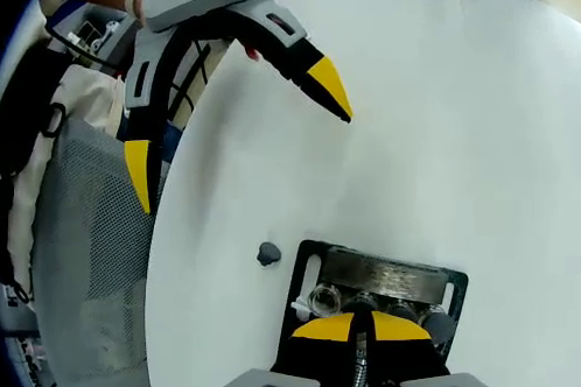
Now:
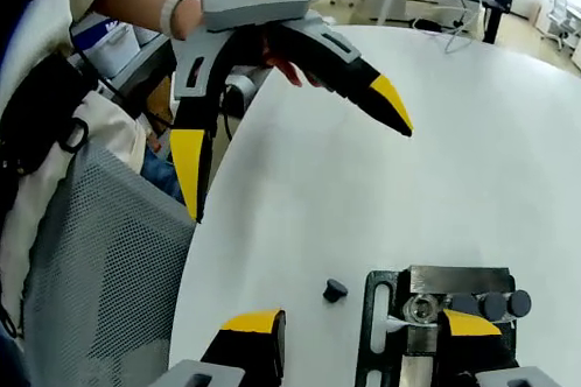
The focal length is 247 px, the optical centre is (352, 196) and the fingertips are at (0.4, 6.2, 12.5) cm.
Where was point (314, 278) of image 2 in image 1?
[253, 238]
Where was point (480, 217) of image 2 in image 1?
[446, 198]
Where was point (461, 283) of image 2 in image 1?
[381, 281]
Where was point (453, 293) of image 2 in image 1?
[369, 290]
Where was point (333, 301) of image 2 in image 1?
[265, 264]
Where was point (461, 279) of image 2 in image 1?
[383, 275]
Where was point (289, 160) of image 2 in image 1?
[252, 115]
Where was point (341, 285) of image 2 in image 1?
[276, 250]
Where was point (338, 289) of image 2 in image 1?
[270, 255]
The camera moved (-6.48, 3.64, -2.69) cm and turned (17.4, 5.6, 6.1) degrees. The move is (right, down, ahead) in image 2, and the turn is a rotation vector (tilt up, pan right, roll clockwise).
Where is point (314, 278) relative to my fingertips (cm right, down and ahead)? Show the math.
Same point in image 1: (253, 238)
Lens distortion: small
With the camera's turn undone = (253, 238) rotated by (-17.4, -5.6, -6.1) degrees = (220, 341)
Shift in x = 220 − 314 = -94 px
Pixels from centre = 220 − 352 = -132 px
Depth = (focal length × move right − pixels from centre × move ahead) / shift = (247 × (-6.48) − (-132) × (-2.69)) / (-94) = (-1600.56 − 355.08) / (-94) = -1955.64 / (-94) = 20.8 cm
Right of the camera ≈ -3.4 cm
Down from the camera ≈ 7.2 cm
Offset = (right, down, depth) − fingertips = (-3.4, 7.2, 20.8) − (0.4, 6.2, 12.5) = (-3.8, 1.0, 8.3) cm
Would the fingertips close on that exact spot? no
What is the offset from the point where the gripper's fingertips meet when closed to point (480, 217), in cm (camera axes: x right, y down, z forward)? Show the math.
Same point in image 1: (446, 198)
Lens distortion: too large to triangulate
Depth by eye ≈ 22.5 cm
Right of the camera ≈ 12.8 cm
Down from the camera ≈ 2.1 cm
Offset = (right, down, depth) − fingertips = (12.8, 2.1, 22.5) − (0.4, 6.2, 12.5) = (12.4, -4.1, 10.0) cm
Would the fingertips close on that exact spot? no
